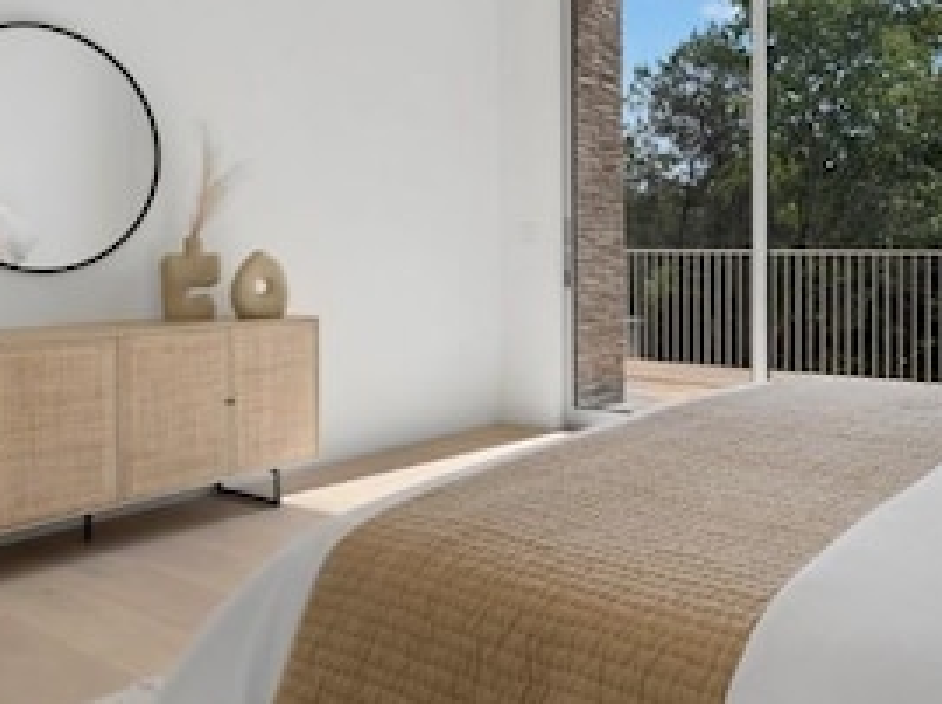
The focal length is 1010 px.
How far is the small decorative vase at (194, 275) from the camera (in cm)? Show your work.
Edge pixels: (190, 238), (190, 322)
True span ≈ 28.4 cm
Span in pixels = 322 − 238 = 84 px
Depth = focal length × true span / span in pixels = 1010 × 28.4 / 84 = 341.5 cm
